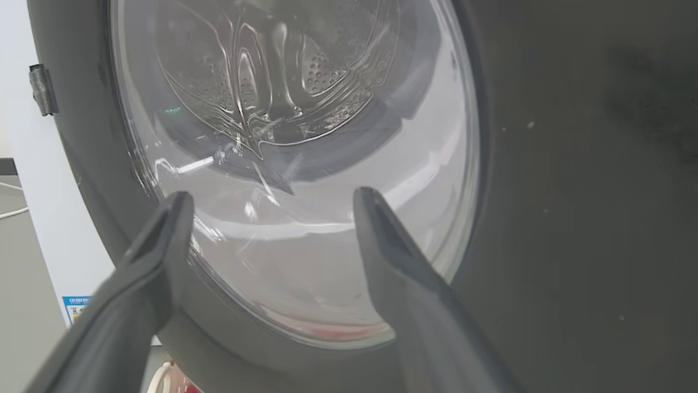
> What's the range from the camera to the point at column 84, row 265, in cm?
48.8 centimeters
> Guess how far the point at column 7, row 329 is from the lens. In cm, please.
61.0 centimeters
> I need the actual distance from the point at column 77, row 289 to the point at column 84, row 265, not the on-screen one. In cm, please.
4.8 centimeters
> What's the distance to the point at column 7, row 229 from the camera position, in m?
0.799 meters
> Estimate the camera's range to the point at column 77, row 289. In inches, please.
20.0 inches
